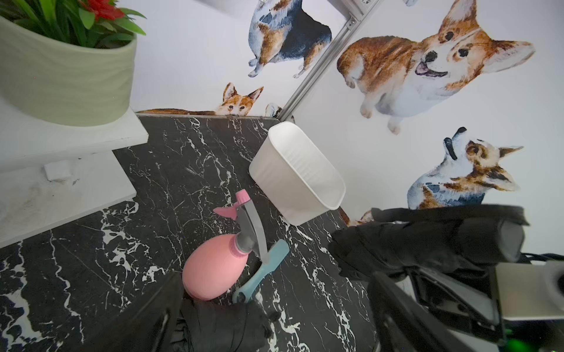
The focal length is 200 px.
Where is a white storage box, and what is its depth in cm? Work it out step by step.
Position in the image: (292, 172)
Edges: (265, 140), (325, 211)
Apparent span = √((325 - 265)² + (211 - 140)²) = 93 px
Actual span ≈ 20.7 cm
Distance = focal length × actual span / apparent span = 200 × 20.7 / 93 = 44.5 cm
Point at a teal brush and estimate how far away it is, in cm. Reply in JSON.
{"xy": [279, 251], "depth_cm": 43.8}
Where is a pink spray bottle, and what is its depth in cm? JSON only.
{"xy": [214, 267], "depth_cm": 27.2}
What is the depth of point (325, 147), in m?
0.766
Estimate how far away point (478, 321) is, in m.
0.189
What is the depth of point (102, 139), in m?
0.216
